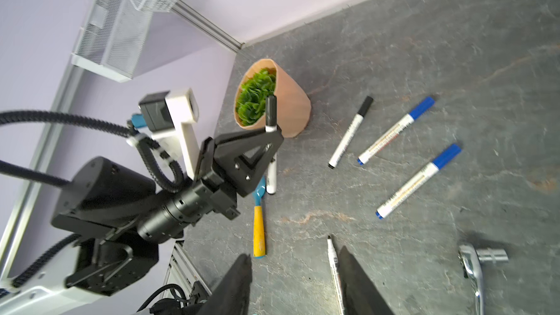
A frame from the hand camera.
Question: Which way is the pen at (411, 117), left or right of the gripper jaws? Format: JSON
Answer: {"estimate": "right"}

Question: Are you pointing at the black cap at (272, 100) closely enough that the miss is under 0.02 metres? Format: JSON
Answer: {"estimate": false}

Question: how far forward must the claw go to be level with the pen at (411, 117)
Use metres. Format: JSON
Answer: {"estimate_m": 0.231}

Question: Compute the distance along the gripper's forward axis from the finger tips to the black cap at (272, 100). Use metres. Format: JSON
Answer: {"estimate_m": 0.174}

